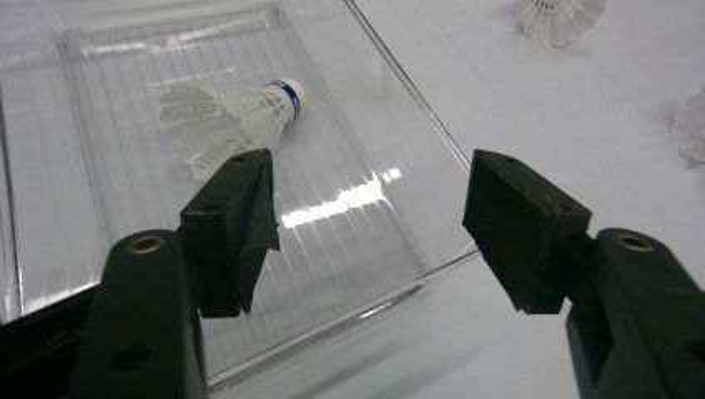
Estimate depth: the point at [95, 152]. Answer: 20.5 cm.
Depth reading at the point at [601, 223]? Answer: 24.0 cm.
Is it the case that the point at [270, 356] lies farther from the camera than the tray @ [331, 160]? Write 1 for yes and 0 for no. Answer: 0
Work out how far the tray @ [331, 160] is from the point at [95, 152]. Answer: 13.6 cm.
Between the point at [283, 276] and the point at [494, 258], which is further from where the shot was taken? Answer: The point at [283, 276].
distance camera the point at [236, 330] Answer: 17.3 cm.
